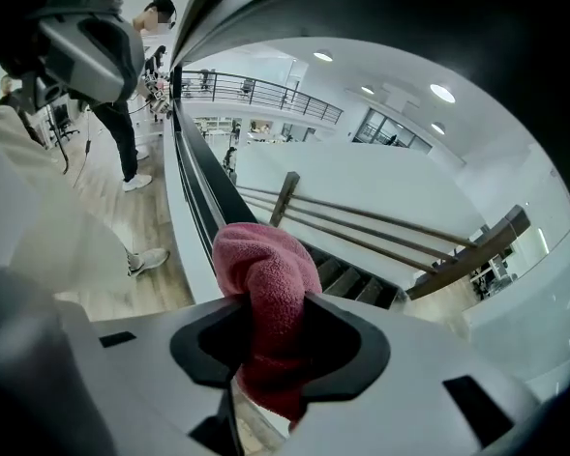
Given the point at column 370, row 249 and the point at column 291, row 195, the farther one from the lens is the point at column 291, row 195.
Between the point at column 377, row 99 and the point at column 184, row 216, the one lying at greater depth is the point at column 377, row 99.
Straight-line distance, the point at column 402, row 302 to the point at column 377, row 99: 802cm.
